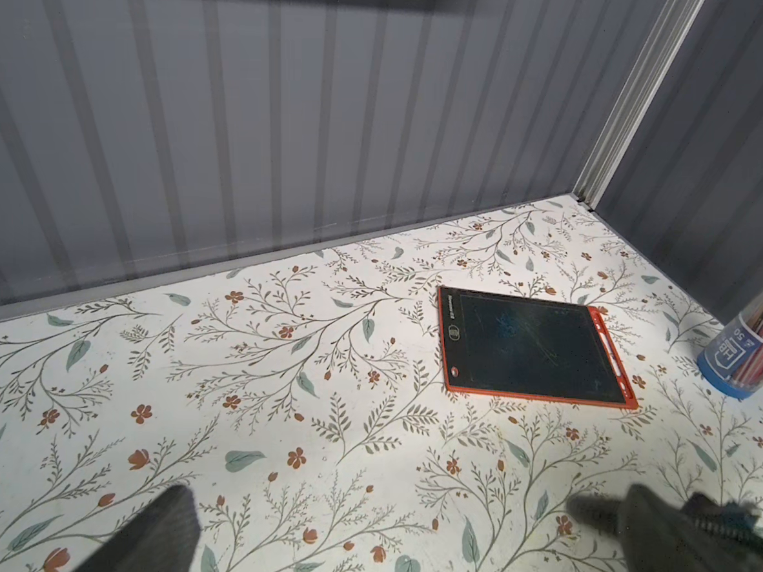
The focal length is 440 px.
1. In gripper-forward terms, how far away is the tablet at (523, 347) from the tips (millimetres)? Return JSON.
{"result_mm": 353}
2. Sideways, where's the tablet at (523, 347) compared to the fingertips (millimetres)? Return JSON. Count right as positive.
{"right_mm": 141}
